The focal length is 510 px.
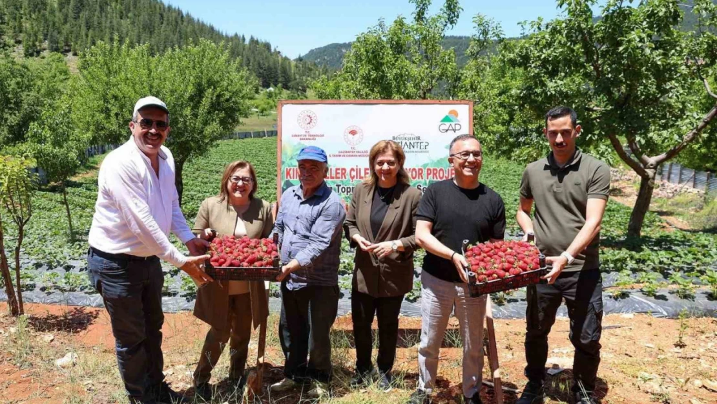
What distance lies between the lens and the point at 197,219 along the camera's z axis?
3797 millimetres

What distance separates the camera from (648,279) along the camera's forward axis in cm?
711

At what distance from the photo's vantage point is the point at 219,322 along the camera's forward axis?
146 inches

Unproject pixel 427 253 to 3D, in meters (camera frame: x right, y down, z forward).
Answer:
(0.49, 0.36, 3.60)

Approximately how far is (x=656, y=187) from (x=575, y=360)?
26.7m

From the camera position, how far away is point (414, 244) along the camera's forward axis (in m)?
3.67

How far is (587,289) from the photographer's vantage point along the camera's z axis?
137 inches

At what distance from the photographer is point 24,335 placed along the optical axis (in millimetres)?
5047

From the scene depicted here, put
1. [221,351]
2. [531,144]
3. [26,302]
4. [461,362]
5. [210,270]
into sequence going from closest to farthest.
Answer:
1. [210,270]
2. [221,351]
3. [461,362]
4. [26,302]
5. [531,144]

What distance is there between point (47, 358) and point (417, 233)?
373cm

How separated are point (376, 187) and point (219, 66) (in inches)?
728

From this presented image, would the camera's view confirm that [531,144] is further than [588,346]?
Yes

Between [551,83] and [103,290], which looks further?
[551,83]

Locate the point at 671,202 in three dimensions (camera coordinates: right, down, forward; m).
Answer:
(14.49, 0.03, 23.84)

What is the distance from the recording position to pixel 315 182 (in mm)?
3676

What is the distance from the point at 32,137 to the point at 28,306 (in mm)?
9224

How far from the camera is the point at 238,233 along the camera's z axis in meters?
3.75

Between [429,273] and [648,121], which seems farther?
[648,121]

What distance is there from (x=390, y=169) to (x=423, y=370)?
143cm

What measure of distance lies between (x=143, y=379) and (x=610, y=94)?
32.7 ft

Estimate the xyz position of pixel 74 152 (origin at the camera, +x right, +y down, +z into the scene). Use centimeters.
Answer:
(-767, -133, 1392)

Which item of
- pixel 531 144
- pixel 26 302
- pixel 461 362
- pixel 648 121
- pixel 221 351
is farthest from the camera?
pixel 531 144

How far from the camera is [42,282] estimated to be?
759cm
